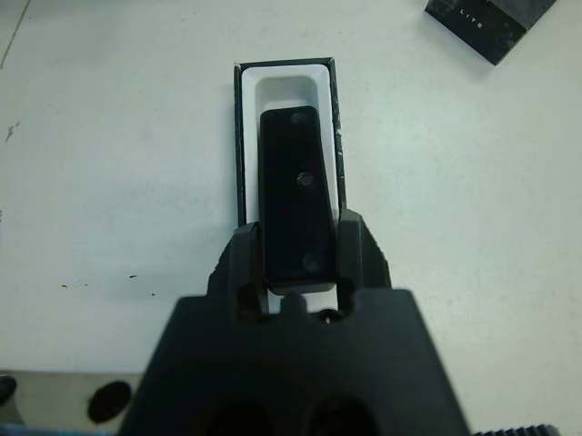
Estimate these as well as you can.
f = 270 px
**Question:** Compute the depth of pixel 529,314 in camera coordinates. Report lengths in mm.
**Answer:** 134 mm.

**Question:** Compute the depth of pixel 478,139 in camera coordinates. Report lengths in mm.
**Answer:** 146 mm.

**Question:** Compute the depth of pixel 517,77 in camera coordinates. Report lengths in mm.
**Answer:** 151 mm.

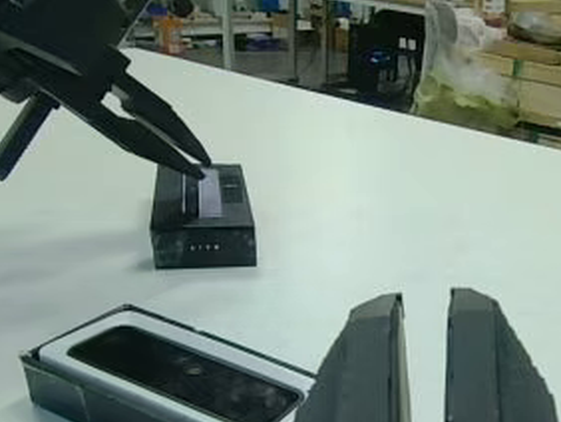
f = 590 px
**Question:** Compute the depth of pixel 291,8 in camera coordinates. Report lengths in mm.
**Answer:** 4270 mm.

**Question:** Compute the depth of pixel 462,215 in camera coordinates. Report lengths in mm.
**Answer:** 439 mm.

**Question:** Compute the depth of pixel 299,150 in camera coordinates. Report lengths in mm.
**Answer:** 579 mm.

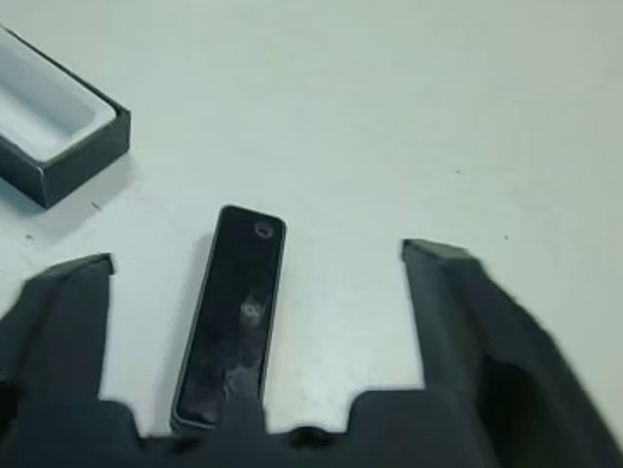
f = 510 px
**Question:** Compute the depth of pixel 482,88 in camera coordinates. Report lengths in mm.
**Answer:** 344 mm.

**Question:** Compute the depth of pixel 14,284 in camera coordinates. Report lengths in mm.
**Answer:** 167 mm.

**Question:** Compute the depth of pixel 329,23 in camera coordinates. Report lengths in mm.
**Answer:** 337 mm.

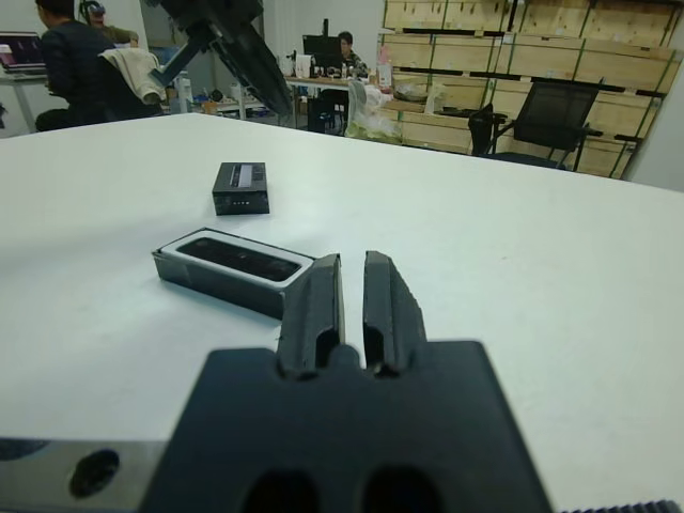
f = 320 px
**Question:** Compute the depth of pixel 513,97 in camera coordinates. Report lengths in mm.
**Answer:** 2256 mm.

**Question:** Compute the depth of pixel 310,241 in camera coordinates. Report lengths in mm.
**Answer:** 293 mm.

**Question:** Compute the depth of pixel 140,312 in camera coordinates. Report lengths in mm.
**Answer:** 197 mm.

